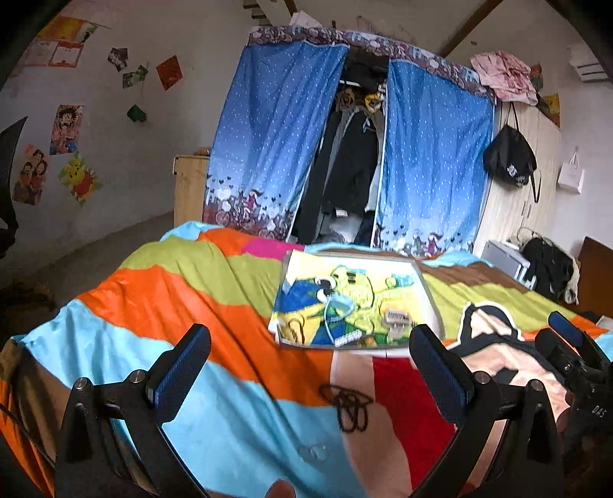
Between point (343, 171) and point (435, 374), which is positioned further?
point (343, 171)

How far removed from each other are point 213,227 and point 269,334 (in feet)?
1.95

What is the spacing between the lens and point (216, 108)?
2.16 metres

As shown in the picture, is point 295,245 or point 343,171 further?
point 343,171

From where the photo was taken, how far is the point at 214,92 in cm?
204.3

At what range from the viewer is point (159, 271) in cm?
45.7

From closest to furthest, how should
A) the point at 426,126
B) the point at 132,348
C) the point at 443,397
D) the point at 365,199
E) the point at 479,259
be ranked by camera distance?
the point at 443,397 < the point at 132,348 < the point at 479,259 < the point at 426,126 < the point at 365,199

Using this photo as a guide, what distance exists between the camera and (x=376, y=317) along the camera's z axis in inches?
19.26

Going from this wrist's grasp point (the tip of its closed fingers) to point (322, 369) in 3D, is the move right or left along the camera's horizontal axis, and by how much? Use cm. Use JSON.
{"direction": "right", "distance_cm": 2.8}

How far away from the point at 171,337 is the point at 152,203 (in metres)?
2.28

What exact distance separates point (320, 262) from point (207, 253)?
12.23 inches

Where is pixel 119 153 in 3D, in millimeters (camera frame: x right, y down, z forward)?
(-1629, -901, 1388)

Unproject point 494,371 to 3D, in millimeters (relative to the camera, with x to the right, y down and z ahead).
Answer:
(435, 264, 369)

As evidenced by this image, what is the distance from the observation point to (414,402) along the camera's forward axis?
333 millimetres

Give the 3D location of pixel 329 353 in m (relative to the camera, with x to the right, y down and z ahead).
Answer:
(0.042, 0.182, 0.423)

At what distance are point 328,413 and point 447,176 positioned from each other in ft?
4.24

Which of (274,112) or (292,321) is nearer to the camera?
(292,321)

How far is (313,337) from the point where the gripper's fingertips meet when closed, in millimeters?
330

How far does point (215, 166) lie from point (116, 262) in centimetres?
109.2

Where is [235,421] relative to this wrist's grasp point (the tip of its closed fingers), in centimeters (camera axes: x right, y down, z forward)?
(-9.1, 17.4, 10.5)

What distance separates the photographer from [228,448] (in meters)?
0.19

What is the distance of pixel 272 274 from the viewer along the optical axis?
59.8 cm

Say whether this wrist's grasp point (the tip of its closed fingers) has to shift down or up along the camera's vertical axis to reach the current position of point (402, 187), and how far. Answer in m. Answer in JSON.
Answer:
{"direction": "up", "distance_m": 0.415}

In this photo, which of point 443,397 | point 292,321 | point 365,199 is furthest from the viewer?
point 365,199

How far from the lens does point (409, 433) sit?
0.26m

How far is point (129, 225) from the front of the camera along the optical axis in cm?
176.1

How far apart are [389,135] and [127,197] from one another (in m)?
2.18
